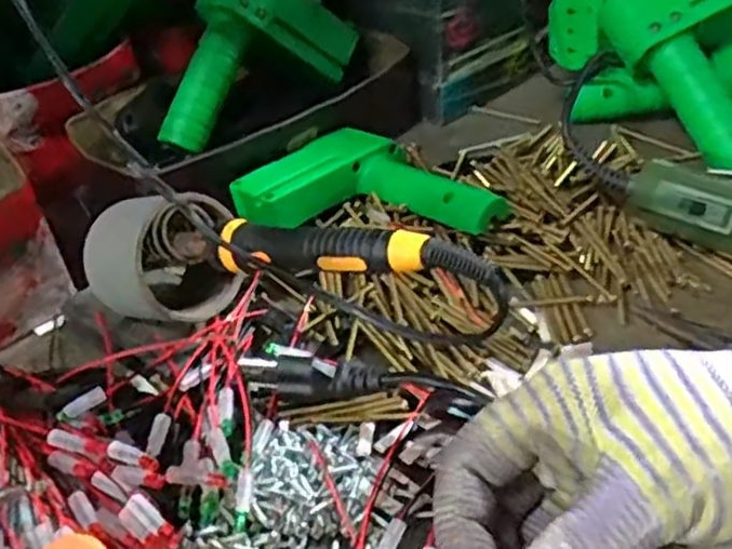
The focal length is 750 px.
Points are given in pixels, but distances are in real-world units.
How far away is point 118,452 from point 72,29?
1.107 feet

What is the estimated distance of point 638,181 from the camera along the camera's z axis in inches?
17.09

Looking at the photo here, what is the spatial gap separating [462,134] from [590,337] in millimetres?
231

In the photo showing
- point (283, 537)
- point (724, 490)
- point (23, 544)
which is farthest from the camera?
point (283, 537)

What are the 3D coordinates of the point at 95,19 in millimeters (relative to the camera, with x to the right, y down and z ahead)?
(-191, -180, 528)

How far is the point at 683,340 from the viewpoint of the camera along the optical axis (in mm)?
384

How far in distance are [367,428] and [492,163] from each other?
0.227 m

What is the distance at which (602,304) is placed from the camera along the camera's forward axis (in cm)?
41.6

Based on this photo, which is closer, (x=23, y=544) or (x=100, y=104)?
(x=23, y=544)

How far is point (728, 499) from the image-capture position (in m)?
0.215

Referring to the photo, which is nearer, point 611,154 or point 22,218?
point 22,218

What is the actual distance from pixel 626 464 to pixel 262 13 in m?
0.411

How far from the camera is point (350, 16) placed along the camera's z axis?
0.566 meters

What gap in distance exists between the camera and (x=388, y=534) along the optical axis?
12.29 inches

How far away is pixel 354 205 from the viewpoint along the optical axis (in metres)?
0.489

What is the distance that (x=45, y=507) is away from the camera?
0.983 ft

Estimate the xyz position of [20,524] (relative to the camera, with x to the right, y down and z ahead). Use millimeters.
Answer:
(-134, 97, 290)

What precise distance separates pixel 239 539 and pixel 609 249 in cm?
26.9

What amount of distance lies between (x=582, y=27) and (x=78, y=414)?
43.9 centimetres

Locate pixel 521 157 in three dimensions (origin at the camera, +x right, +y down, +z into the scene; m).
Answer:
(0.110, -0.083, 0.529)

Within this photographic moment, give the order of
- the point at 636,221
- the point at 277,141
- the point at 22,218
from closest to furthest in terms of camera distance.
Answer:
the point at 22,218 < the point at 636,221 < the point at 277,141

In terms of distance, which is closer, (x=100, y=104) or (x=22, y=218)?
(x=22, y=218)

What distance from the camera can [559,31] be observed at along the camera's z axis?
0.575m
